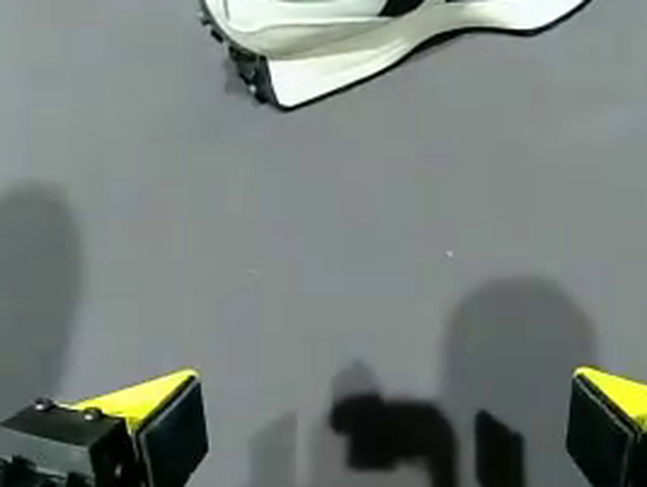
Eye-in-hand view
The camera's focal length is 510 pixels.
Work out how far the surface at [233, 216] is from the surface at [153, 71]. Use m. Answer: 0.129 m or so.
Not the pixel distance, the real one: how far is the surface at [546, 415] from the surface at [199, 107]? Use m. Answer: Somewhere around 0.260 m.
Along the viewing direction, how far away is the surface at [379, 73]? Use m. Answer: 0.285 m or so.
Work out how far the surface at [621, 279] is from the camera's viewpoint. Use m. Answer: Estimated at 0.224 m.
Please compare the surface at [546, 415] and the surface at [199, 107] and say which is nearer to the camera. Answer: The surface at [546, 415].
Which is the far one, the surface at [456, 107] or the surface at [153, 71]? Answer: the surface at [153, 71]
